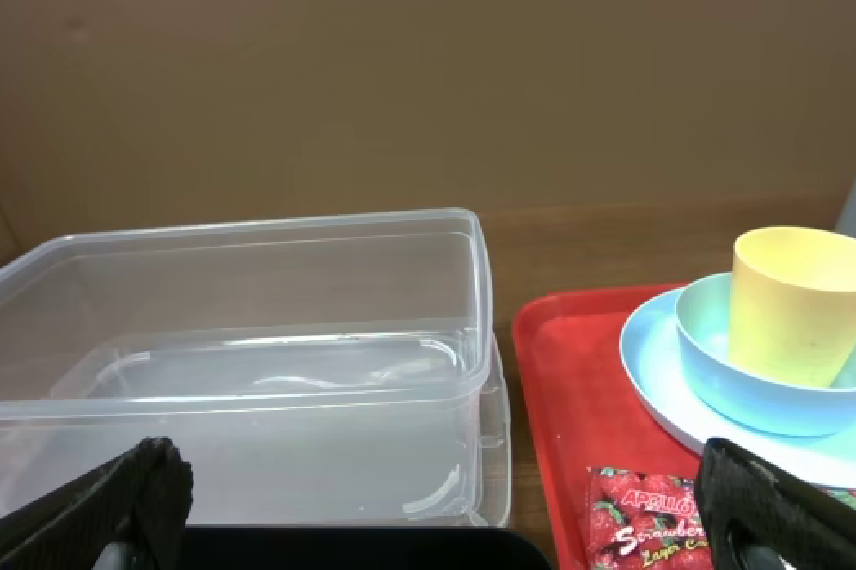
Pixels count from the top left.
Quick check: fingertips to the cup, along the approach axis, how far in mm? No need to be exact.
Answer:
About 183 millimeters along the axis.
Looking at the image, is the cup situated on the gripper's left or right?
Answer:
Easy: right.
